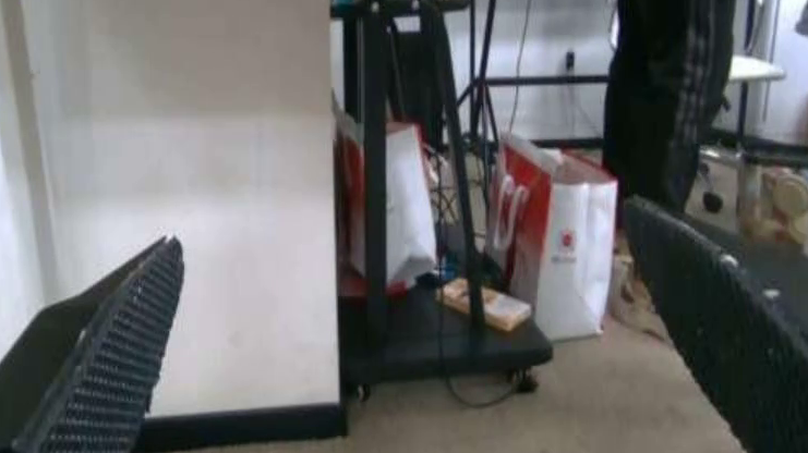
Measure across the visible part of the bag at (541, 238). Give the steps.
True span ≈ 30.2 cm
Edges: (487, 233), (612, 245)
Span in the image = √((612 - 487)² + (245 - 233)²) = 126 px
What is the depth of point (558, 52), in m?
2.98
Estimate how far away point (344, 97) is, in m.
1.25
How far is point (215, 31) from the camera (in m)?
0.79
